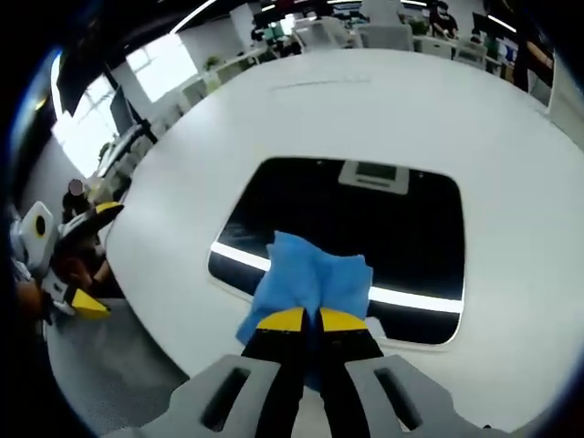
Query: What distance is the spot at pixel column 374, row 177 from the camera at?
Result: 18 cm
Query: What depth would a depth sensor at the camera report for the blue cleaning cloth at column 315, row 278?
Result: 12 cm
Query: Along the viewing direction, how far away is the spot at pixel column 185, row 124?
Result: 52 cm
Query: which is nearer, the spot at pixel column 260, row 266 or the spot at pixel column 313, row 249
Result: the spot at pixel column 313, row 249
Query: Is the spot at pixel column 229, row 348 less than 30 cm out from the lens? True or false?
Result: true
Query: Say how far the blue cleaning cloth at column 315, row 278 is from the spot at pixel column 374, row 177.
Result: 12 cm
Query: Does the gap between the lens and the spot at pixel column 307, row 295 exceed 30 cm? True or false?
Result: false
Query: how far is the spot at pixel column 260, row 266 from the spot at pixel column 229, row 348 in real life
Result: 8 cm
